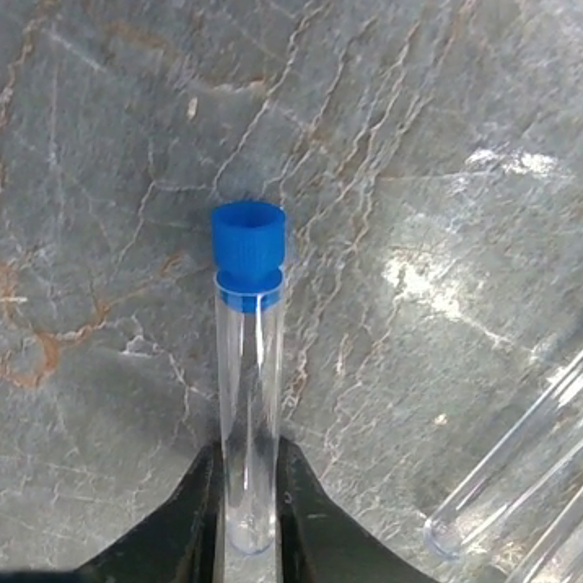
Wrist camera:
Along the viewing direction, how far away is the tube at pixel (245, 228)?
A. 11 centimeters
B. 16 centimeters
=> A. 11 centimeters
